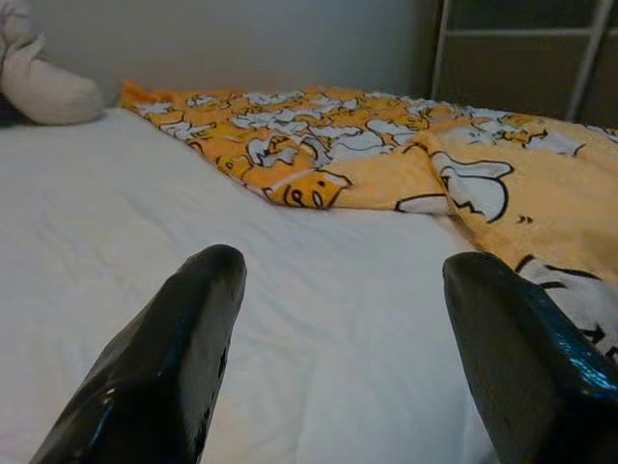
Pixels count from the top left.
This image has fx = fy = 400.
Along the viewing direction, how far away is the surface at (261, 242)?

Roughly 46.8 cm.

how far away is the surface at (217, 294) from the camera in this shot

Roughly 8.2 cm.

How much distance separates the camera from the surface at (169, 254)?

Roughly 44.6 cm.

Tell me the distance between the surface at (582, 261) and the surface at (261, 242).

Roughly 35.9 cm.

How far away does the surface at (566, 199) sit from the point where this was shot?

Roughly 48.2 cm.

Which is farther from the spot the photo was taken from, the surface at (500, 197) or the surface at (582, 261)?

The surface at (500, 197).

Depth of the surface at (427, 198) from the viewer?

Roughly 52.7 cm.

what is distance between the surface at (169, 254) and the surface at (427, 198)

Roughly 33.6 cm.

